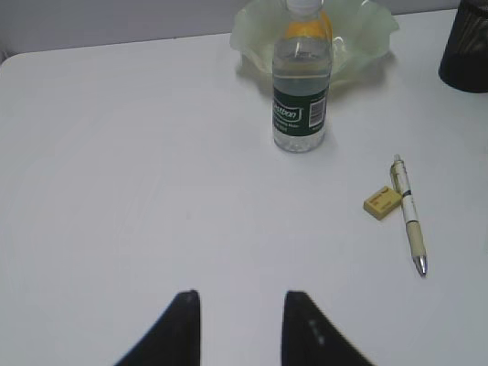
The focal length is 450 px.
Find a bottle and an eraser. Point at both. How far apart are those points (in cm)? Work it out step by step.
Bottle: at (302, 57), depth ~ 42.7 cm
Eraser: at (379, 205), depth ~ 43.3 cm
Difference in the image plane ~ 15.9 cm
Depth difference = 43.3 - 42.7 = 0.6 cm
Total distance = sqrt(difference in the image plane**2 + depth difference**2) = sqrt(15.9**2 + 0.6**2) = 15.9 cm
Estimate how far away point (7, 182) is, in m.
0.50
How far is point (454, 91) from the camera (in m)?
0.56
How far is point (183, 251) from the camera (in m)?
0.42
